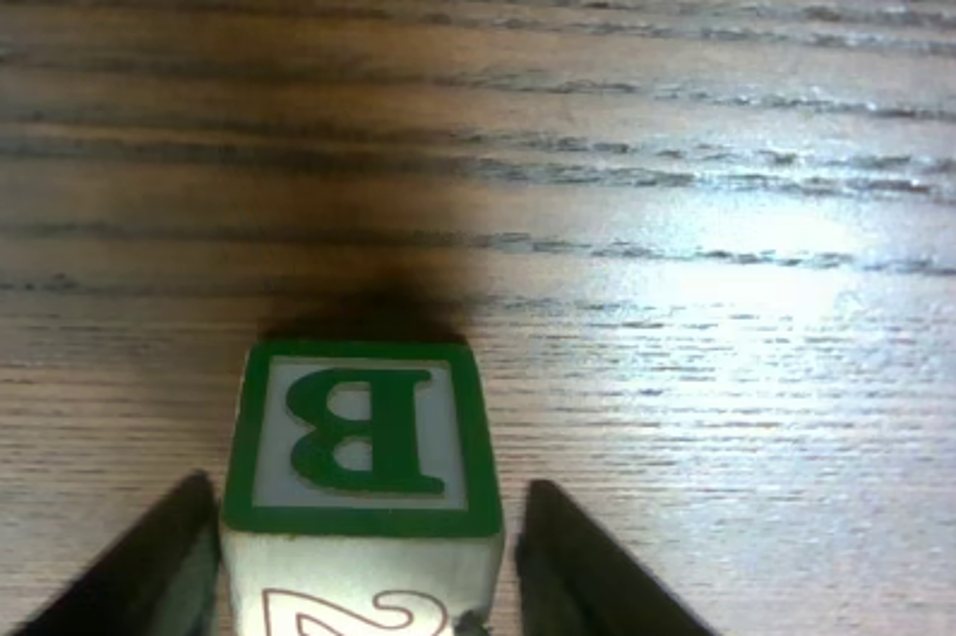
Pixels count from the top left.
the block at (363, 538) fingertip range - 1.5cm
